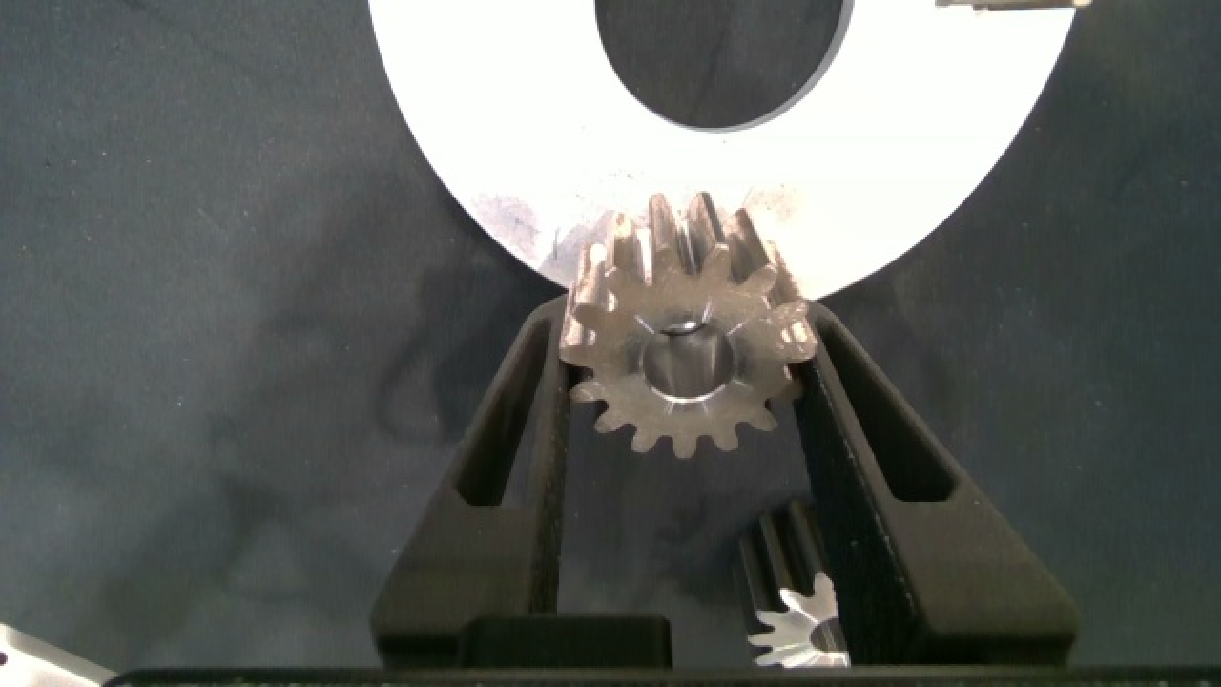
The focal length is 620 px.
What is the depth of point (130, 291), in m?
0.153
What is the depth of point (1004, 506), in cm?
18.3
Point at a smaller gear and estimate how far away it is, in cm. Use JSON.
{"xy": [682, 363], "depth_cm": 10.4}
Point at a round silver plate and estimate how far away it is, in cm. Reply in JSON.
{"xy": [477, 172], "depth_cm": 13.3}
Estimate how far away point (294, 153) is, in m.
0.137
